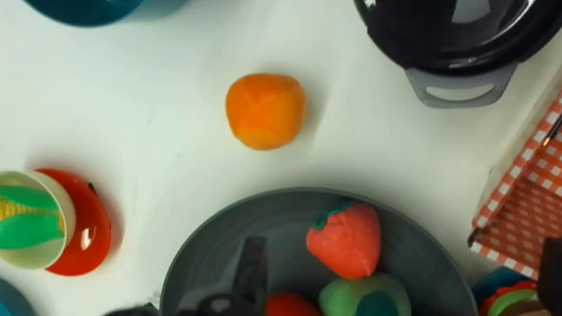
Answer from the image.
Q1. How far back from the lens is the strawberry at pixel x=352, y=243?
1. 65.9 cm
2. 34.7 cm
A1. 2

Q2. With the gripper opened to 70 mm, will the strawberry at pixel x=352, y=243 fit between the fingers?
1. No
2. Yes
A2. 2

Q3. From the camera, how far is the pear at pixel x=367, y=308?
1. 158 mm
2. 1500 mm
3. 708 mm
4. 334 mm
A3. 4

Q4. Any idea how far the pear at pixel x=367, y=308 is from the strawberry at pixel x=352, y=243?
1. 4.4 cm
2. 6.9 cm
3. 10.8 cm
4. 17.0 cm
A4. 1

